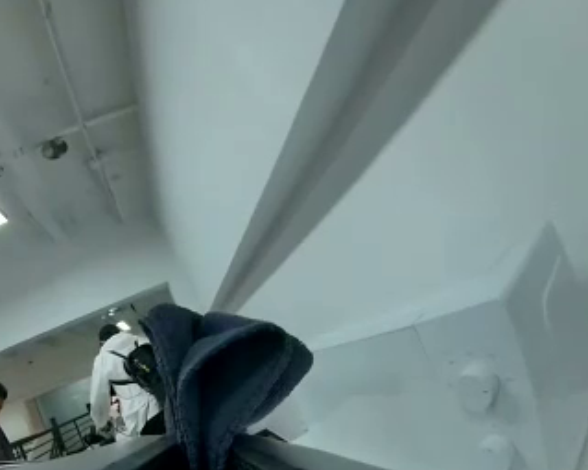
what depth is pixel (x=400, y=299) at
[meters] It's roughly 0.833 m from the lens.
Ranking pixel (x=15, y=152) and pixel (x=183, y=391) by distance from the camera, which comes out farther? Pixel (x=15, y=152), by depth.
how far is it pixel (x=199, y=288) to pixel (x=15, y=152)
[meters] About 2.077 m, straight-line.
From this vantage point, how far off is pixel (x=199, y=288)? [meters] Estimated at 2.425 m.
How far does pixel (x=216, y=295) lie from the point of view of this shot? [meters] Pixel (x=216, y=295) sits about 2.013 m away.
